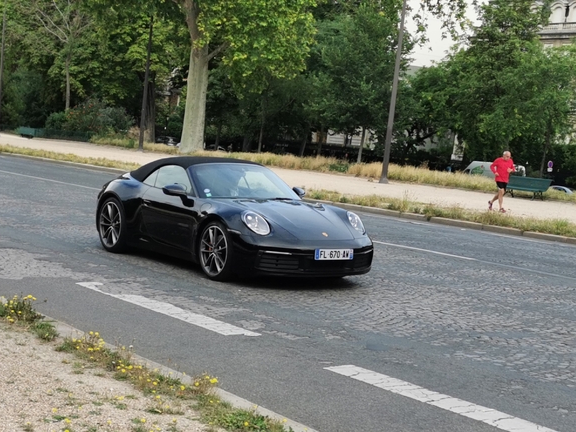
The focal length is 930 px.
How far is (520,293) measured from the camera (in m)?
10.9

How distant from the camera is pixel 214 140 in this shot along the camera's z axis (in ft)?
251

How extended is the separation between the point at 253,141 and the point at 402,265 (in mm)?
61179

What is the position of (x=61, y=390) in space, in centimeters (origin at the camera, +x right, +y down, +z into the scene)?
(-126, 97, 519)

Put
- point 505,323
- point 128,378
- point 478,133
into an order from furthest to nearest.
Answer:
point 478,133 → point 505,323 → point 128,378

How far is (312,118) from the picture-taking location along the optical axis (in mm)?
64698

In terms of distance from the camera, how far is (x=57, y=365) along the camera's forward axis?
579 cm

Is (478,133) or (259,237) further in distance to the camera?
(478,133)

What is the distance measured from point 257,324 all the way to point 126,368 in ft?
7.98

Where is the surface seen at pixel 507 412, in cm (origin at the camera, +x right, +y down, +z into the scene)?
(134, 120, 571)

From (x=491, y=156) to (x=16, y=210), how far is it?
53.5 m

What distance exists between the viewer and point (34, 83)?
77201mm

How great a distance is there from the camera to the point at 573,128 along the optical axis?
6792 cm

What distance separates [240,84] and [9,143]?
12.9m

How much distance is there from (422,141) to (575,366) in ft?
213

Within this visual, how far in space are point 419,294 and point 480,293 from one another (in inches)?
33.8

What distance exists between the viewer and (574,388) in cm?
647

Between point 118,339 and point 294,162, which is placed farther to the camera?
point 294,162

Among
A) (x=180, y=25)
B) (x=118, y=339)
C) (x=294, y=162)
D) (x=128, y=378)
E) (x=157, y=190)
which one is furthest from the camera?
(x=180, y=25)

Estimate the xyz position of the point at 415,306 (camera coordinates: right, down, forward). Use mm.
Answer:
(1289, 915, 9452)

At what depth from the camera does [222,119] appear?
7204 cm

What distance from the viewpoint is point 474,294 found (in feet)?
34.6

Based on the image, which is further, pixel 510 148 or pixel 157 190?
pixel 510 148
